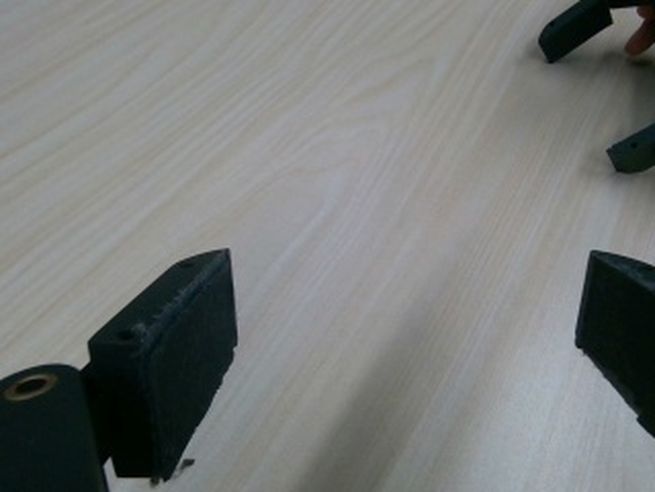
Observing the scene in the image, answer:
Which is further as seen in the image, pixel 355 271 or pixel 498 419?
pixel 355 271

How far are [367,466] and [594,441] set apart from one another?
8.4cm

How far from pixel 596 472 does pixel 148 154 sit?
23.2cm

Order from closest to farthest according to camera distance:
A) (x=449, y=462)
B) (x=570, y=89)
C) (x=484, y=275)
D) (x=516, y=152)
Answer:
(x=449, y=462) < (x=484, y=275) < (x=516, y=152) < (x=570, y=89)

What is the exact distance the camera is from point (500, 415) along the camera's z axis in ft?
0.519

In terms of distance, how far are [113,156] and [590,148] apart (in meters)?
0.246

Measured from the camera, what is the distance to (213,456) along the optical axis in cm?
15.2

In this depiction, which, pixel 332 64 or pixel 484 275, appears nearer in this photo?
pixel 484 275

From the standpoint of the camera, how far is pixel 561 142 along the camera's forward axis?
232 mm

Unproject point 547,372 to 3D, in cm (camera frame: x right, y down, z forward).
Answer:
(8.6, 4.9, 16.6)

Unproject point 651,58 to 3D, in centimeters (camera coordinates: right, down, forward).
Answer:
(21.4, -12.4, 27.2)

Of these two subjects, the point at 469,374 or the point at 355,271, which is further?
the point at 355,271

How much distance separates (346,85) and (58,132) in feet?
0.490

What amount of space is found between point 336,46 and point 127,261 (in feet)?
0.574

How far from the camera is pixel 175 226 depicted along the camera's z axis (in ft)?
0.656

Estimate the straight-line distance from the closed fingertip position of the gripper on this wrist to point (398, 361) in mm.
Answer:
69

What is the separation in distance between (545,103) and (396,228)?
13.1 centimetres

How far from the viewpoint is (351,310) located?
0.180 metres

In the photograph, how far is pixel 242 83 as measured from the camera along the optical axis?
250mm

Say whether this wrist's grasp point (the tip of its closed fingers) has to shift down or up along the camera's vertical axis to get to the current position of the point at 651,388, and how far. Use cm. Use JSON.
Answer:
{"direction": "down", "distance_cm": 1.8}

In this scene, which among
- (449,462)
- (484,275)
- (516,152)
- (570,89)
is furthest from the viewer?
(570,89)

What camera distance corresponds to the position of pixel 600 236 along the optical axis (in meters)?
0.200

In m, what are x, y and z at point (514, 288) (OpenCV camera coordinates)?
(0.081, 0.018, 0.185)

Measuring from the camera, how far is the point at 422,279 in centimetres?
18.7

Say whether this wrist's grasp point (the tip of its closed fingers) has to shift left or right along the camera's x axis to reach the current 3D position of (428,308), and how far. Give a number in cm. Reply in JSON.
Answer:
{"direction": "right", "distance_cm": 2.1}

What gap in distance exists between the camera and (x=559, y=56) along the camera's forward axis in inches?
10.29

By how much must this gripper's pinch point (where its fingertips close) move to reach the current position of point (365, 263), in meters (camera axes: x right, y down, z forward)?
(-0.004, 0.001, 0.080)
